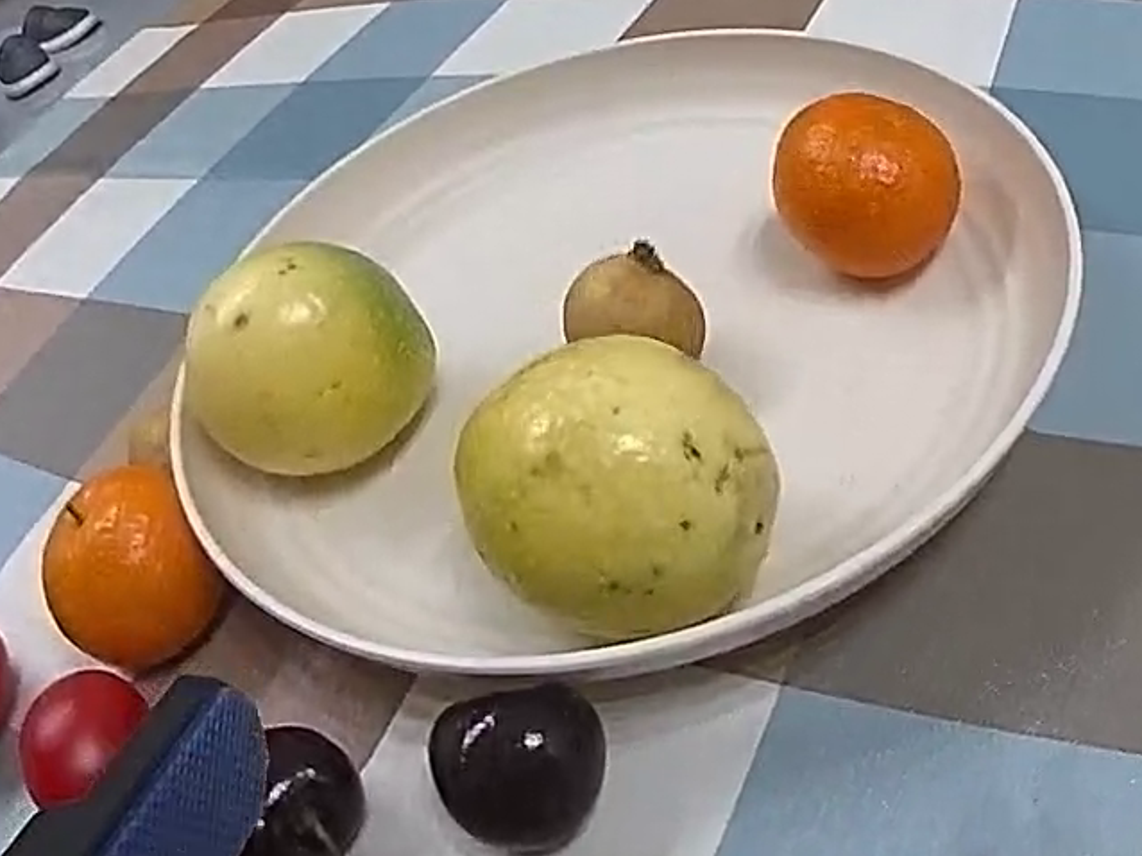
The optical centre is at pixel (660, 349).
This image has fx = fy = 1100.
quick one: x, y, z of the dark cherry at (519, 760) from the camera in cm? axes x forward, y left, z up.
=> (18.2, 3.4, -6.5)
